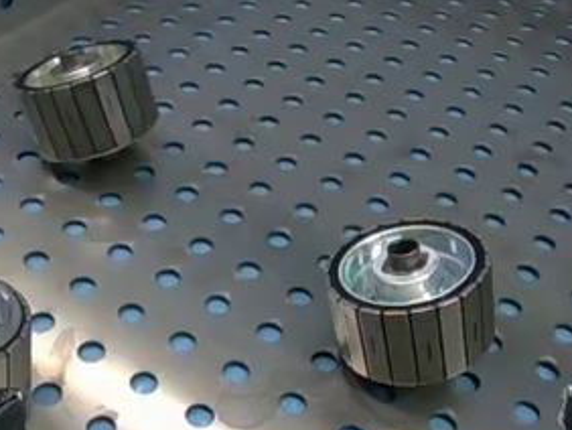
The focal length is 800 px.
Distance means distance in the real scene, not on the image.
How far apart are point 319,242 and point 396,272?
0.050 m

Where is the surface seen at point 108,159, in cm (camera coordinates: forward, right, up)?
(25.5, -5.6, 1.7)

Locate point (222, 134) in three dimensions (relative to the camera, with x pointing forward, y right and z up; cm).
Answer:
(27.3, -2.2, 2.6)

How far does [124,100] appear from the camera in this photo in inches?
9.20

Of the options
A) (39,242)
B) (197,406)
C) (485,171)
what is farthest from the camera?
(485,171)

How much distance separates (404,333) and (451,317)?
1.1 cm

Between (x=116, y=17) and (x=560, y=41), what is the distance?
0.606ft

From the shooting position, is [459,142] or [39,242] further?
[459,142]

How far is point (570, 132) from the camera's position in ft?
0.996

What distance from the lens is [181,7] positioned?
333 mm

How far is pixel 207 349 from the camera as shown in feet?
0.661

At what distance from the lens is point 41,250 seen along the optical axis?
0.722 feet

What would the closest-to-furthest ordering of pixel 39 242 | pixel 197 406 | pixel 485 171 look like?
pixel 197 406
pixel 39 242
pixel 485 171

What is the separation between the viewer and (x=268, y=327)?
21.3 centimetres

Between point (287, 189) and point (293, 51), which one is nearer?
point (287, 189)

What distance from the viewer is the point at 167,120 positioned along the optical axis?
0.274 metres

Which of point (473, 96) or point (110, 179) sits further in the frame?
point (473, 96)

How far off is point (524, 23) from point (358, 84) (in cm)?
10.0

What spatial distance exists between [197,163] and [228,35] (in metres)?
0.081

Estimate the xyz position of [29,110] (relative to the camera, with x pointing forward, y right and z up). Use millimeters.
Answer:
(234, -75, 30)

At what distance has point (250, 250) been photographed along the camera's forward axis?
233 millimetres

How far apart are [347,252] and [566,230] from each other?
9.1 centimetres

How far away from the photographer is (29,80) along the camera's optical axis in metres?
0.238
